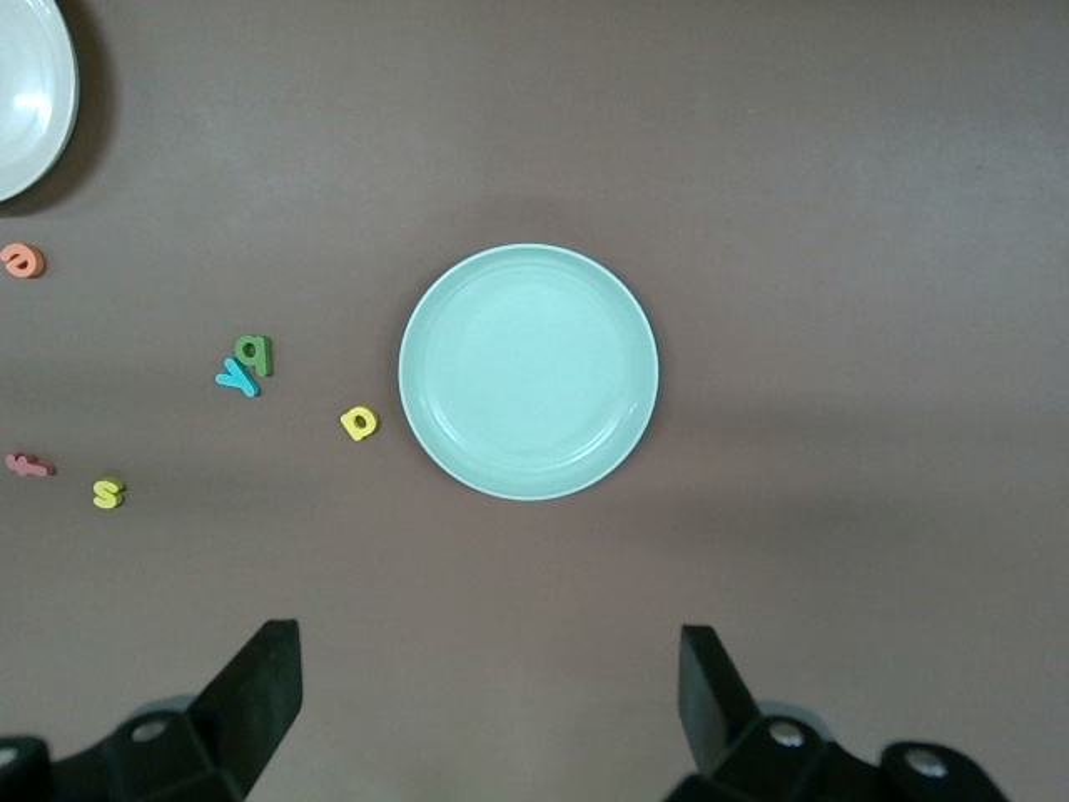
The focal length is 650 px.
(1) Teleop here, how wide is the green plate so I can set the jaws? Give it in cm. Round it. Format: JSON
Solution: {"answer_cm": 20}
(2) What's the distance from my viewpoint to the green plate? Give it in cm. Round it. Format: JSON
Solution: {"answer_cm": 51}
